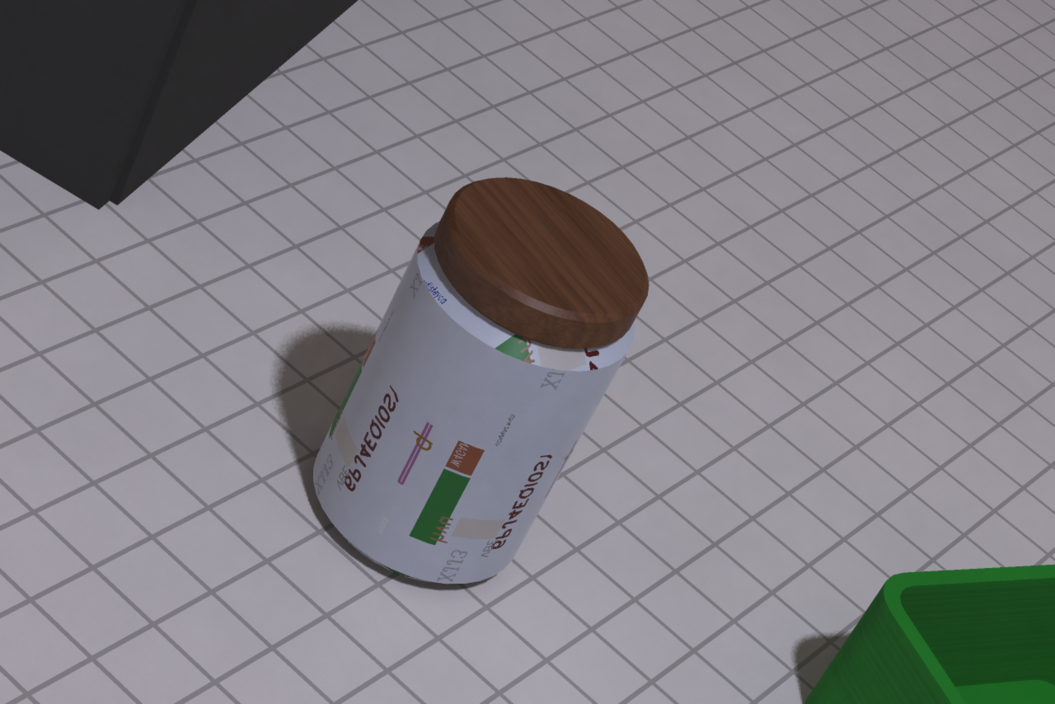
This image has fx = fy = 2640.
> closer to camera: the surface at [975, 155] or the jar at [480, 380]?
jar at [480, 380]
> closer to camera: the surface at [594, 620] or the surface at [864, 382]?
surface at [594, 620]
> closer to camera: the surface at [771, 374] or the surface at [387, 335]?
surface at [387, 335]
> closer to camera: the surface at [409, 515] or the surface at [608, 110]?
surface at [409, 515]
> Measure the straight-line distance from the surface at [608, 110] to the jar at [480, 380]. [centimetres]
37.3
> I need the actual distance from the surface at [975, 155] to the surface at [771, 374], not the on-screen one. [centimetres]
27.2
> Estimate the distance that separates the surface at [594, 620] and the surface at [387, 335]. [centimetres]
13.2
